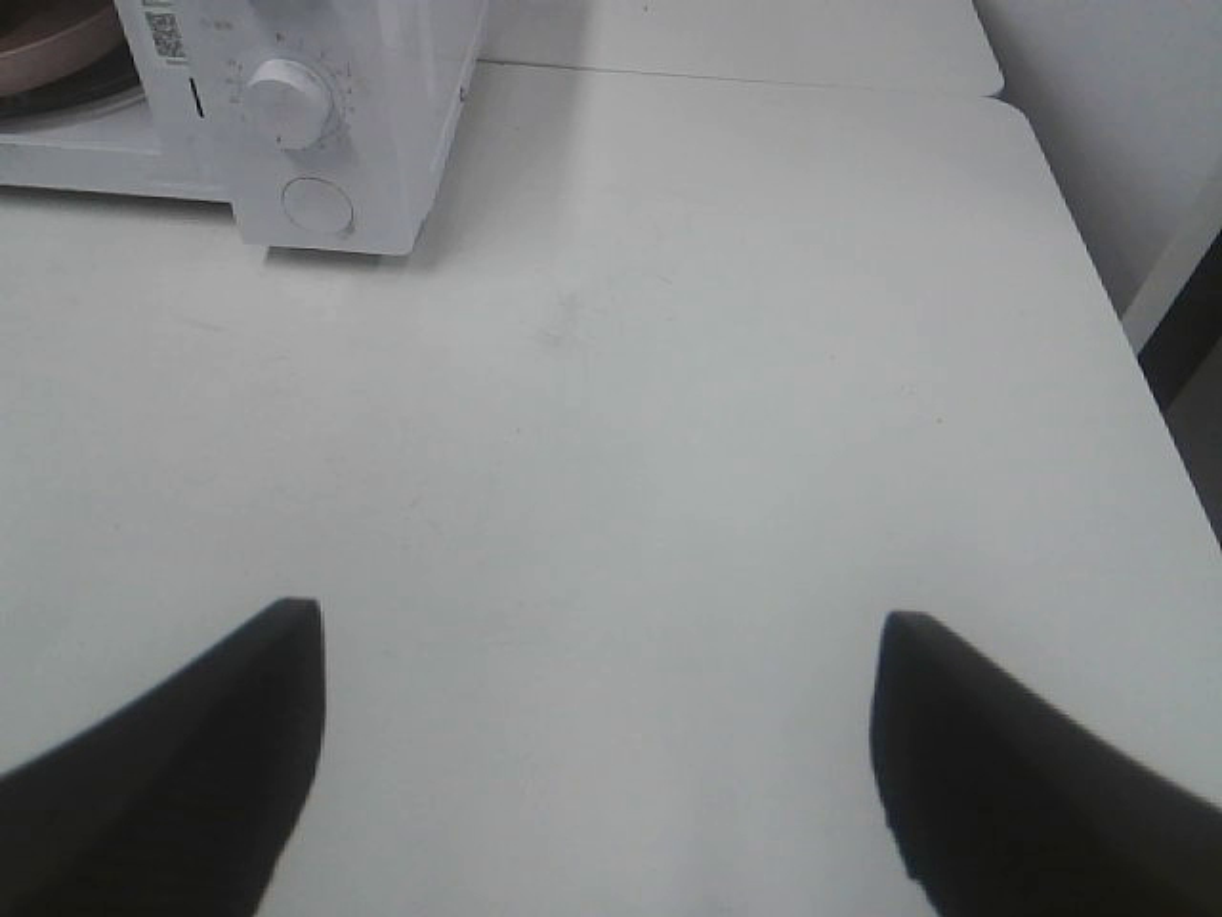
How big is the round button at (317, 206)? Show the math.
Real size ≈ 3.6 cm
Edges: (283, 206), (352, 206)
Size in the image = 352 - 283 = 69 px
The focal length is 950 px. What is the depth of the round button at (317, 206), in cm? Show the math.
Distance = focal length * real size / size in the image = 950 * 3.6 / 69 = 49.6 cm
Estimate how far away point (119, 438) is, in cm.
44.4
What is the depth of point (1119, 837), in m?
0.08
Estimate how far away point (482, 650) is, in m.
0.38
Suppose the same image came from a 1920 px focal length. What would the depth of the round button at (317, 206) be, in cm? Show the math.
Distance = focal length * real size / size in the image = 1920 * 3.6 / 69 = 100.2 cm
